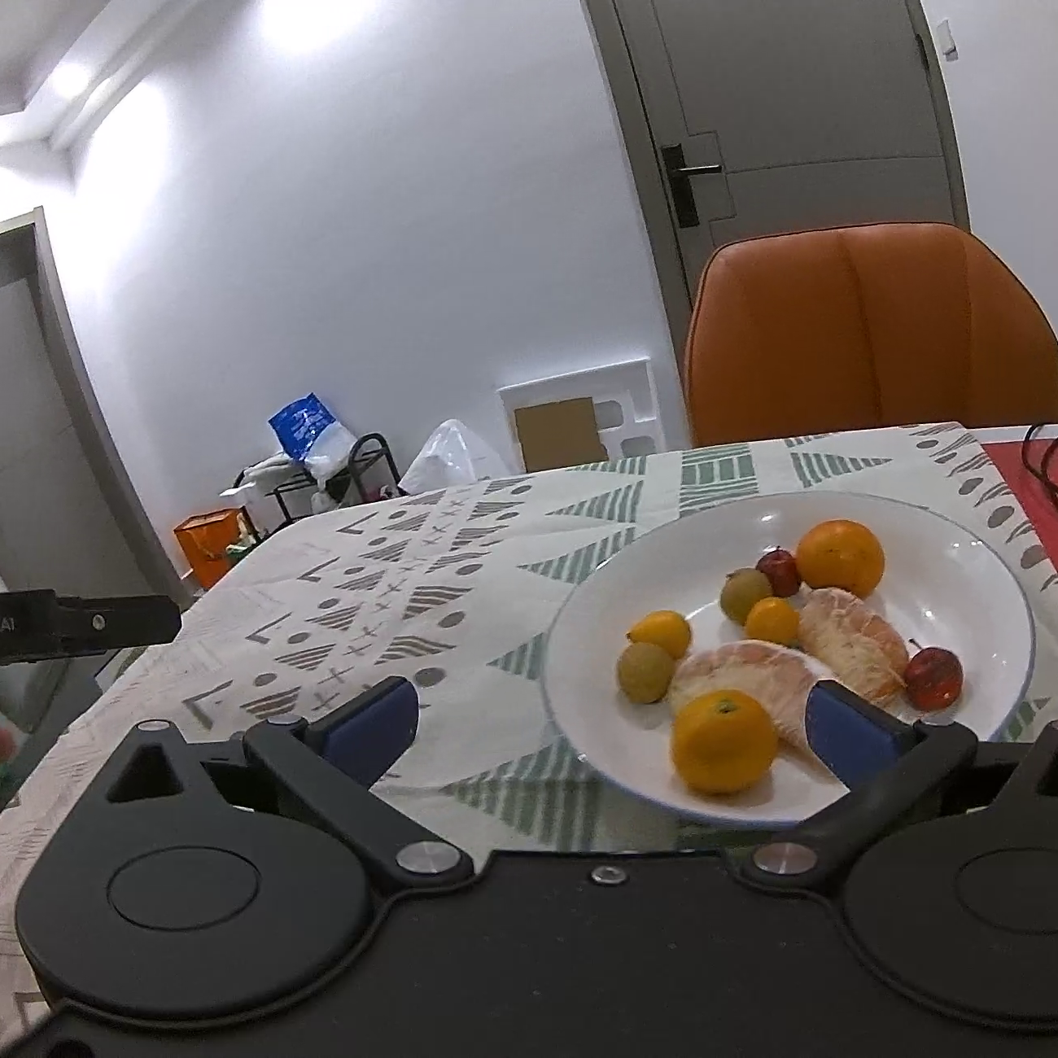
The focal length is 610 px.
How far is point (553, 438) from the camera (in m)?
1.780
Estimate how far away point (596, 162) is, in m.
1.409
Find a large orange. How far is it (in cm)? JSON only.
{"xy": [841, 558], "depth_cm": 27.0}
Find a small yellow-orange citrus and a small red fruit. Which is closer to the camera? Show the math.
Small yellow-orange citrus: pixel (772, 619), depth ≈ 26.2 cm
Small red fruit: pixel (779, 570), depth ≈ 29.5 cm
Comparison: 26.2 < 29.5
Closer: small yellow-orange citrus
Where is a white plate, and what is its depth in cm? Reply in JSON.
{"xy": [990, 587], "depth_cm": 22.6}
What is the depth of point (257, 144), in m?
1.465
